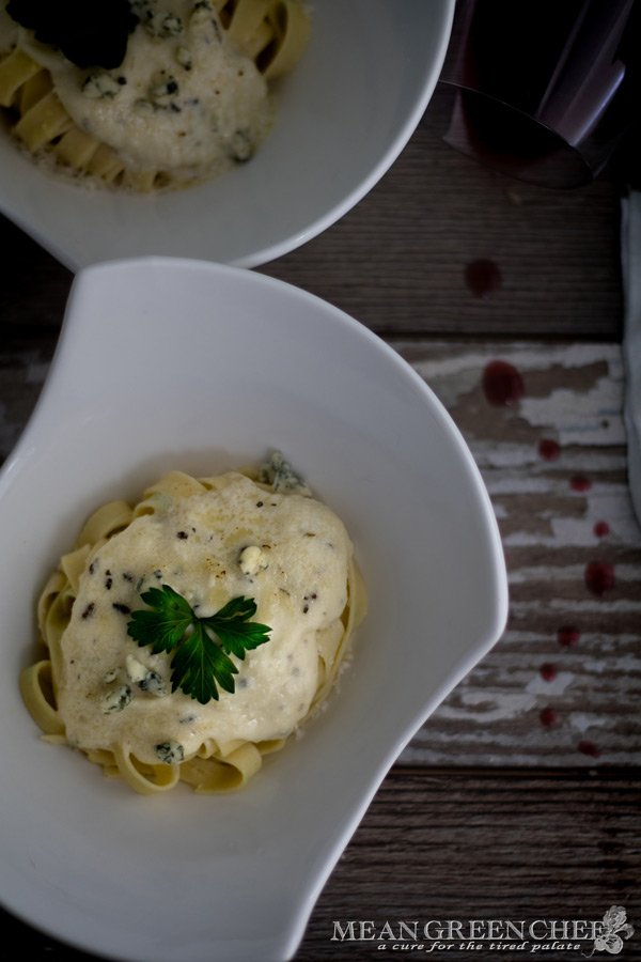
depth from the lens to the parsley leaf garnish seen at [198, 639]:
55.5 centimeters
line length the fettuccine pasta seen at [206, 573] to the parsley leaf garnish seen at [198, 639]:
3.1 centimeters
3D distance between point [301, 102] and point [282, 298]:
12.8 centimeters
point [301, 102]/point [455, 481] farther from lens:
Point [301, 102]
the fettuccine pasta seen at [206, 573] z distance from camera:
57.4 centimeters
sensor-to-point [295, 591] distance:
57.8 centimeters
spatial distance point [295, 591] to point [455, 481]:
8.3 centimeters
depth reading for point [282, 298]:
56.5 centimeters
